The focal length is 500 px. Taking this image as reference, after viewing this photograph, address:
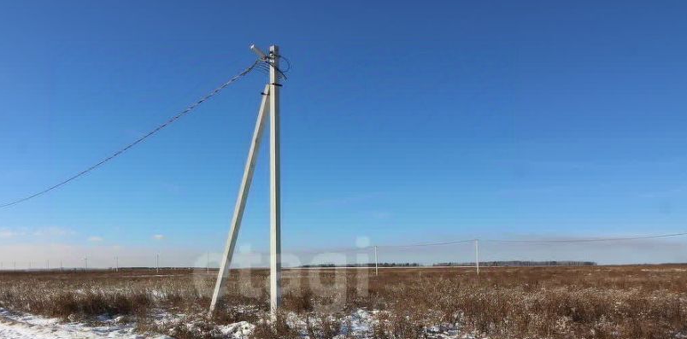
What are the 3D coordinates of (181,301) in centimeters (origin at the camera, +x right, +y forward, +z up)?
(-562, 1640, -456)

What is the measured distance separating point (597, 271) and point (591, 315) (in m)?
36.0

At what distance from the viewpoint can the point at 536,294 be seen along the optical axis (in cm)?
1593

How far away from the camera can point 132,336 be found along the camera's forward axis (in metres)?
10.9

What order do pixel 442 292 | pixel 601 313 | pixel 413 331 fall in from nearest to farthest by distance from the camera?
pixel 413 331 < pixel 601 313 < pixel 442 292

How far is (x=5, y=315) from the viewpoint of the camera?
1567 centimetres

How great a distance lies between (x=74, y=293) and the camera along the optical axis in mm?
17408

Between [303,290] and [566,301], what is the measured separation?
811 cm

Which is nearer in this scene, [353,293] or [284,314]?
[284,314]

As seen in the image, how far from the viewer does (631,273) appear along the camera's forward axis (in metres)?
38.0

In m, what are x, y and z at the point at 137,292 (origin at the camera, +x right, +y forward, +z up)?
(-8.06, 18.38, -4.83)

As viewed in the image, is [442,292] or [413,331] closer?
[413,331]

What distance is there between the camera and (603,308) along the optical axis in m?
12.2

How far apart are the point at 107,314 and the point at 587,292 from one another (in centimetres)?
1543

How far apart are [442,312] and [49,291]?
57.5 feet

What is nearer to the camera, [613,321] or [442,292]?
[613,321]

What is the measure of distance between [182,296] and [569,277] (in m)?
23.6

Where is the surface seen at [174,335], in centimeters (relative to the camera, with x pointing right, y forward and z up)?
(-377, 1052, -370)

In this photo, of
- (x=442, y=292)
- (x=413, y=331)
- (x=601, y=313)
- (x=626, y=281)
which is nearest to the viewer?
(x=413, y=331)

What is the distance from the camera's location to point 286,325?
10.1 metres

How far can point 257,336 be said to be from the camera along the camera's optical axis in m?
9.71

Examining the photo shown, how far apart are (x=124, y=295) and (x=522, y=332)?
1294 centimetres

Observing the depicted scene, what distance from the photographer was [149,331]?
11.1 meters
